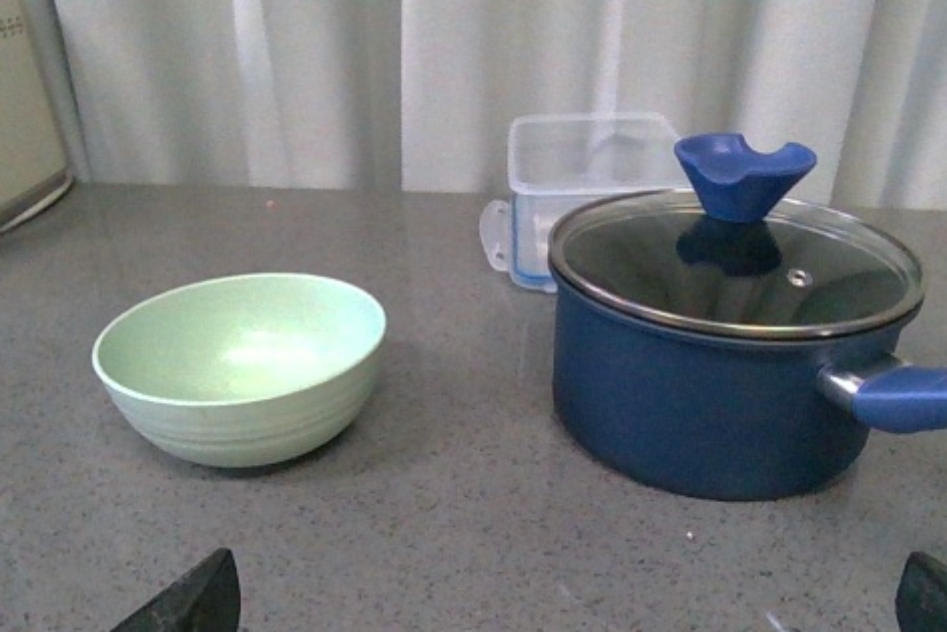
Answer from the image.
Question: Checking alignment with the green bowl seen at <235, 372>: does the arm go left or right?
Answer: left

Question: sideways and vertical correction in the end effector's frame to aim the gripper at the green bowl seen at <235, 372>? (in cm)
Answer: left 14.3; down 13.3

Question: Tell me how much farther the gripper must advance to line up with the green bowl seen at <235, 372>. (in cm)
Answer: 29.7

